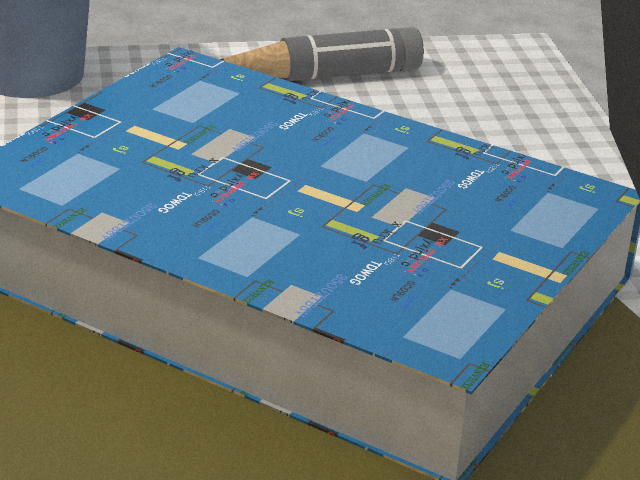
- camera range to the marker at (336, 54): 0.628 metres
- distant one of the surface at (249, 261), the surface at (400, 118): The surface at (400, 118)
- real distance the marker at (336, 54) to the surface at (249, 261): 0.205 metres
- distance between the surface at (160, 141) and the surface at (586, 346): 0.162 metres
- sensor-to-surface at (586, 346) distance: 0.476 metres
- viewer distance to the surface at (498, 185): 0.493 metres
